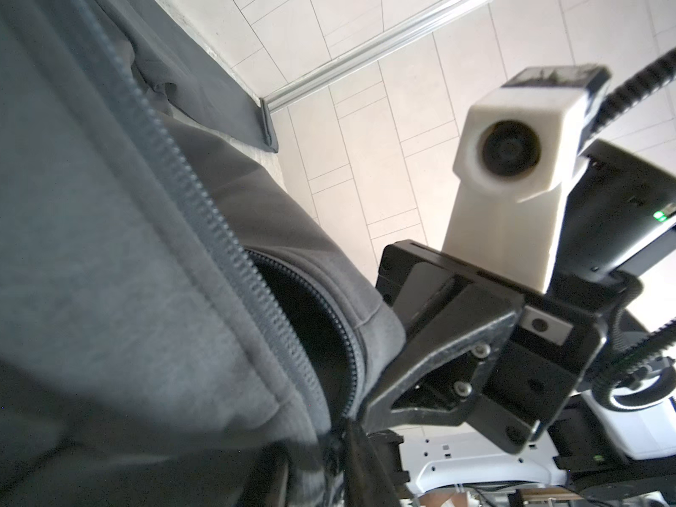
Tell me the distance from the camera to the spot at pixel (432, 450). Answer: 41.4 centimetres
Compared with the spot at pixel (312, 486), is the spot at pixel (385, 224) farther from the camera? Answer: Yep
I'd like the distance from the camera to the spot at pixel (465, 63). Answer: 72.5 centimetres
